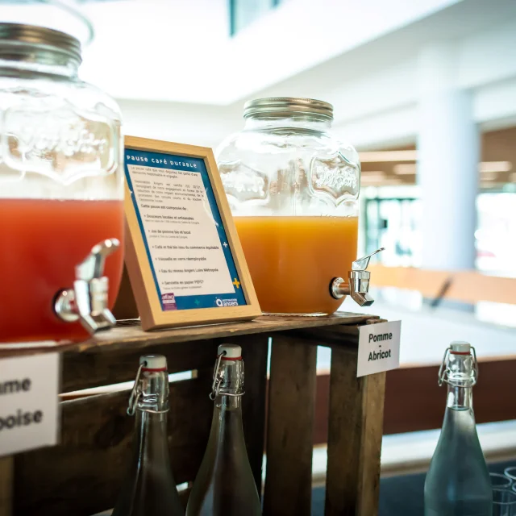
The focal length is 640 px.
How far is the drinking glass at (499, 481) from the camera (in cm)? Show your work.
Edges: (490, 480), (512, 480)
Physical size ≈ 3.5 cm
Size in pixels = 512 - 490 = 22 px
Distance from the camera = focal length × physical size / size in pixels = 640 × 3.5 / 22 = 101.8 cm
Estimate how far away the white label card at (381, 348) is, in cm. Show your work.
Edges: (379, 322), (378, 372)
Physical size ≈ 6.8 cm
Size in pixels = √((379 - 378)² + (372 - 322)²) = 50 px
Distance from the camera = focal length × physical size / size in pixels = 640 × 6.8 / 50 = 87.0 cm
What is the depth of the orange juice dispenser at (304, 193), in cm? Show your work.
Edges: (277, 97), (327, 314)
Physical size ≈ 29.6 cm
Size in pixels = √((327 - 277)² + (314 - 97)²) = 223 px
Distance from the camera = focal length × physical size / size in pixels = 640 × 29.6 / 223 = 85.0 cm
